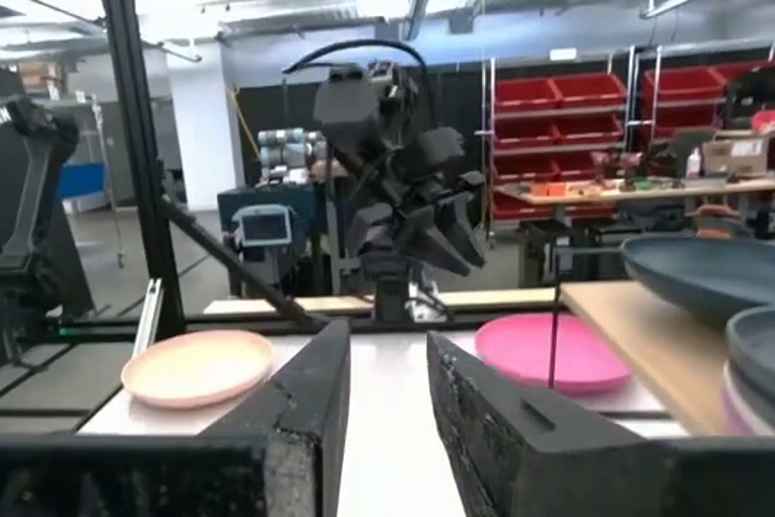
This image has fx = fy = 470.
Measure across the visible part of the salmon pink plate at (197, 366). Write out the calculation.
Actual size ~ 18.3 cm
Opposite edges: (123, 384), (275, 354)
Apparent size = sqrt((275 - 123)**2 + (384 - 354)**2) = 155 px
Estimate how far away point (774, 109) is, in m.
3.094
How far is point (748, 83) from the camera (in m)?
3.110
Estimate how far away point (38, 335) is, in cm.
76.4
